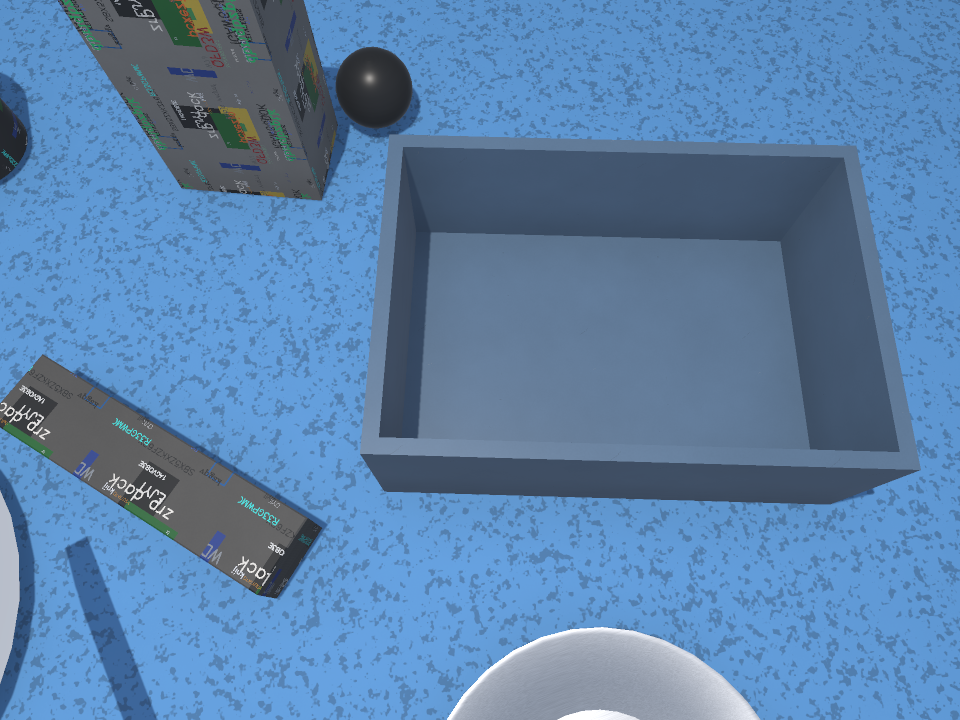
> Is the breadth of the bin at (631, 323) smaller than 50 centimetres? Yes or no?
yes
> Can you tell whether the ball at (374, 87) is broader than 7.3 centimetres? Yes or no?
no
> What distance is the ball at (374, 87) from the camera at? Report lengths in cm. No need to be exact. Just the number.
45
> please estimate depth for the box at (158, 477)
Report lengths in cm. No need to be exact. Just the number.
37
